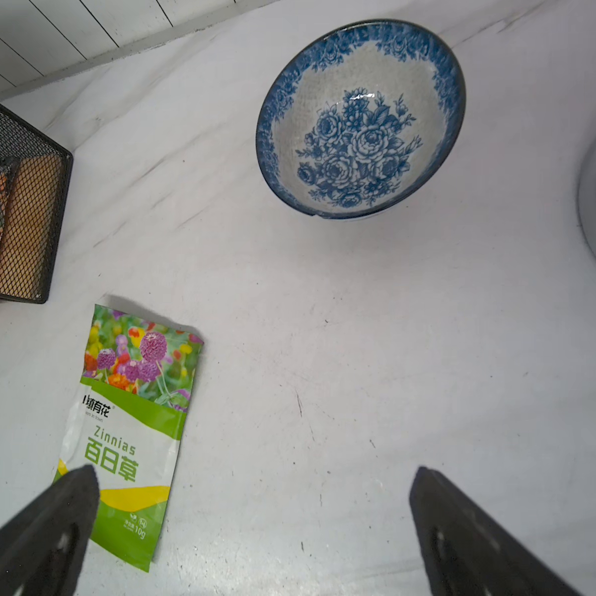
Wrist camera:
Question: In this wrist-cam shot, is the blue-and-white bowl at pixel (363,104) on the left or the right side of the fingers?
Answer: Right

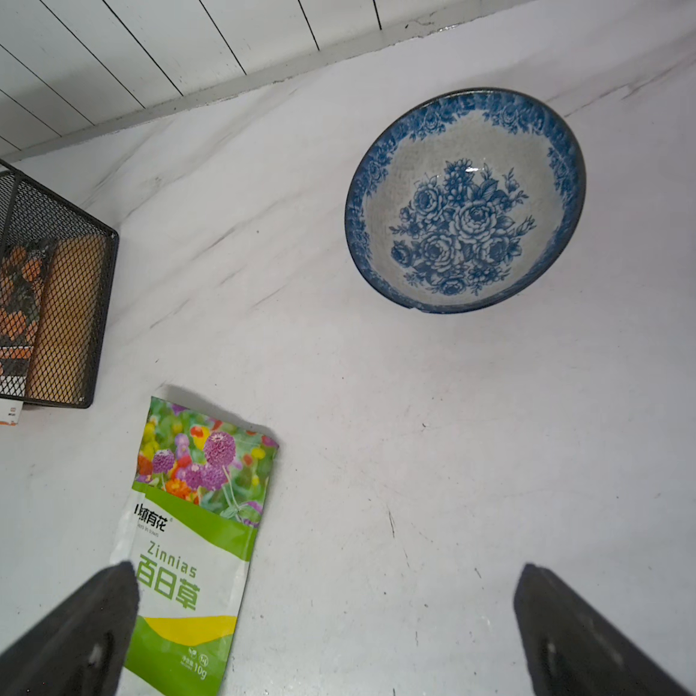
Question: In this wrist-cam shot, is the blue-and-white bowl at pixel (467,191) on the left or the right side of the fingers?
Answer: Right

